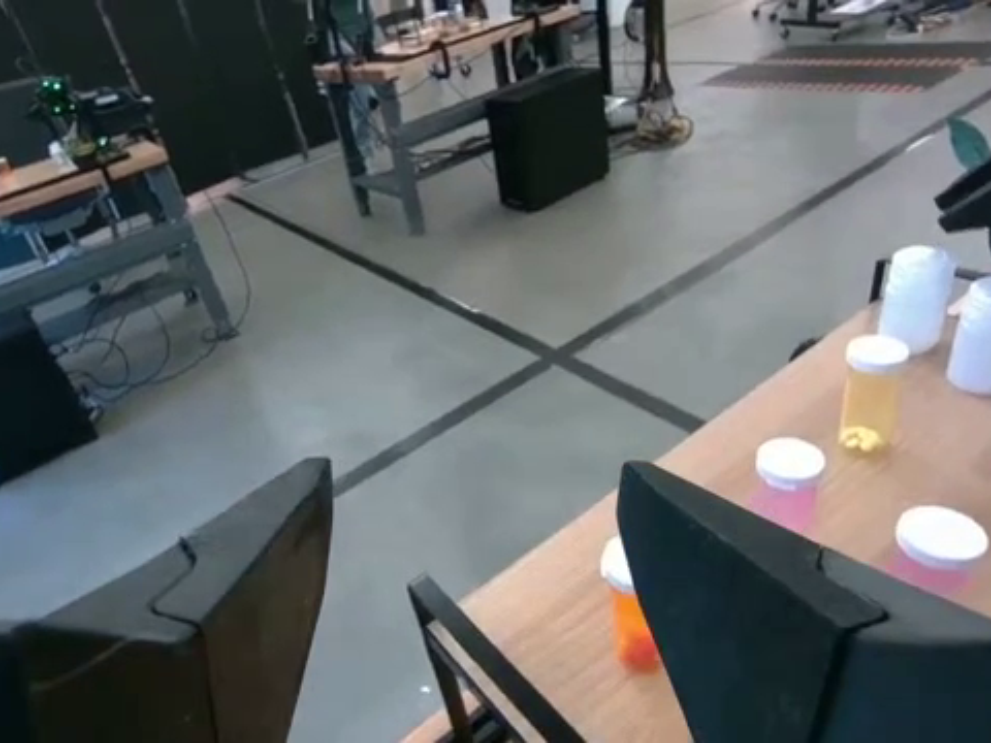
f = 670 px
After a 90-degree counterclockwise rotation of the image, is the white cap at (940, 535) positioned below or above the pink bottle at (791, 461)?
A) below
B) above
B
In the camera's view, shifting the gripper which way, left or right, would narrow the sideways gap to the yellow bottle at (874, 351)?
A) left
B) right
B
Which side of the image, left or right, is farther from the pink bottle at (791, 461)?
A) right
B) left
B
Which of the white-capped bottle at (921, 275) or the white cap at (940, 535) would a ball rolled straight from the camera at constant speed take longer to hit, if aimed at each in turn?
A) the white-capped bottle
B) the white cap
A
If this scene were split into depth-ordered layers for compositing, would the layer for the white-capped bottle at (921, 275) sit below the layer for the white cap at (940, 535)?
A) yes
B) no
A
